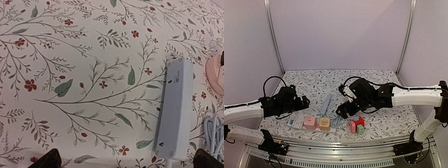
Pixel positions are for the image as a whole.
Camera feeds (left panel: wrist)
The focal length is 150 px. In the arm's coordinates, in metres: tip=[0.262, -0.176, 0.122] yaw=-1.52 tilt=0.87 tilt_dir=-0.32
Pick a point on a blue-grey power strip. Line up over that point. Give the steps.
Blue-grey power strip: pixel (176, 106)
Going straight down, the gripper lands at: (93, 147)
Offset right in the picture ≈ 0.115 m
Offset up in the picture ≈ 0.061 m
Picture right, in the arm's axes = (cos(yaw), sin(yaw)) = (cos(-1.52), sin(-1.52)) = (0.051, -0.999)
Picture up, in the arm's axes = (-sin(yaw), cos(yaw)) = (0.999, 0.051)
Move = offset right × picture right + offset up × picture up = 0.115 × (0.051, -0.999) + 0.061 × (0.999, 0.051) = (0.067, -0.112) m
Goal = tip + move = (0.262, -0.176) + (0.067, -0.112) = (0.329, -0.288) m
Distance to move = √(0.067² + (-0.112)²) = 0.131 m
Already lined up (within 0.02 m)? 0.131 ≥ 0.02, so no
